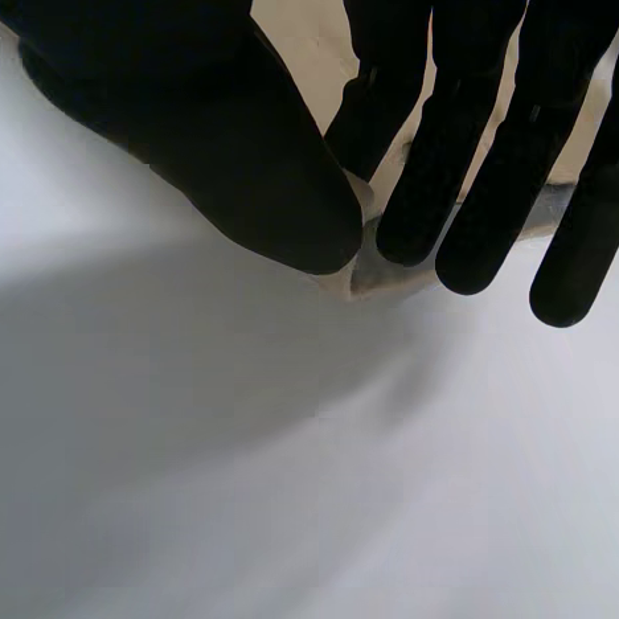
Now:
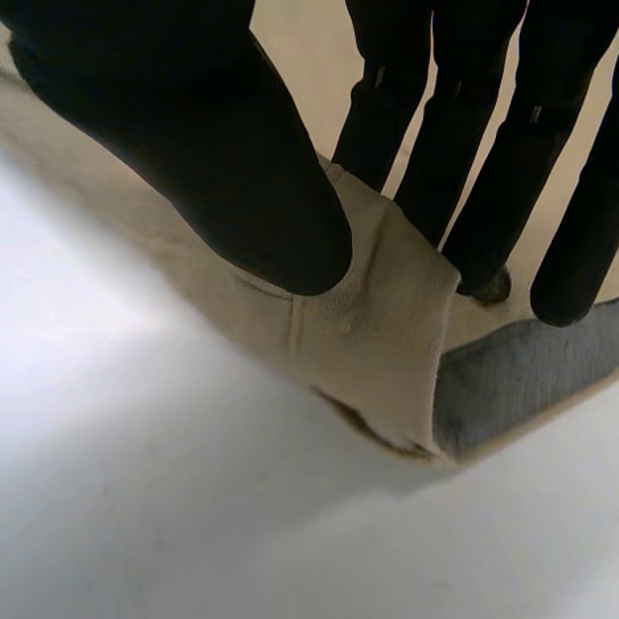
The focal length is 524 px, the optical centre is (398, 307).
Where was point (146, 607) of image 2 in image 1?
out of view
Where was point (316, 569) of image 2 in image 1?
out of view
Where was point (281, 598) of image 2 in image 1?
out of view
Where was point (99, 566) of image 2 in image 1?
out of view
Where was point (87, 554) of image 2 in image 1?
out of view
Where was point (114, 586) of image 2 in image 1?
out of view
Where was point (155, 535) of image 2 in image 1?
out of view
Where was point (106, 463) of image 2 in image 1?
out of view
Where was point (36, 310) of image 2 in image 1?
out of view
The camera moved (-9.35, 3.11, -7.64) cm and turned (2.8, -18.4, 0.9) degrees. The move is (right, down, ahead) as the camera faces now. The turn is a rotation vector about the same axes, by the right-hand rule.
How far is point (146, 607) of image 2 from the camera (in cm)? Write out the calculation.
In image 1: out of view, so can't triangulate
Depth ≈ 13.9 cm
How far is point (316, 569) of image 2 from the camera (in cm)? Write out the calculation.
In image 1: out of view, so can't triangulate
Depth ≈ 15.3 cm
